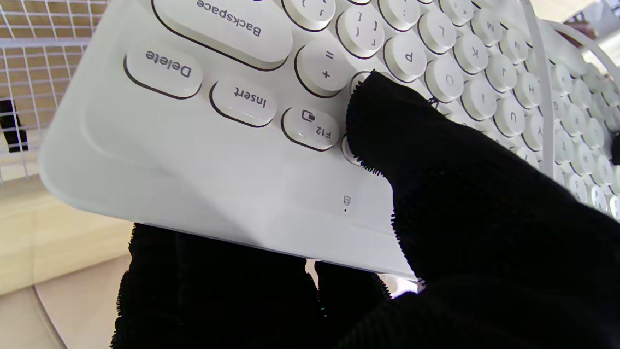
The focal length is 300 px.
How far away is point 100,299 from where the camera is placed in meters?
0.317

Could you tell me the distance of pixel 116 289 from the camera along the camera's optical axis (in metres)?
0.325

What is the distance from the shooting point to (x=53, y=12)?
0.230 m

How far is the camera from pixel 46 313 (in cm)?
29.8

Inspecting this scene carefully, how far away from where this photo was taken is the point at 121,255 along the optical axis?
340mm

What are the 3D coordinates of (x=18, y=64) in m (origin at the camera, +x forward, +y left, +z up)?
(0.263, 0.266, 0.100)

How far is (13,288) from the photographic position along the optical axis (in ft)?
0.969

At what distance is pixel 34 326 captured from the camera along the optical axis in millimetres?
290

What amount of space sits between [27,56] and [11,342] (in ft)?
0.883

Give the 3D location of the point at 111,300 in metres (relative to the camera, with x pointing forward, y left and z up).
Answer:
(0.320, 0.213, -0.135)

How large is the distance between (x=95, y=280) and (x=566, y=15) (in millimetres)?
1063

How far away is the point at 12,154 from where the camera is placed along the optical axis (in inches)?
13.31

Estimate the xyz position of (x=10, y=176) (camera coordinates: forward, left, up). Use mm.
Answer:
(338, 348, -3)

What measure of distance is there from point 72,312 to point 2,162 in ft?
0.630

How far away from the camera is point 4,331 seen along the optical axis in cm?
28.2
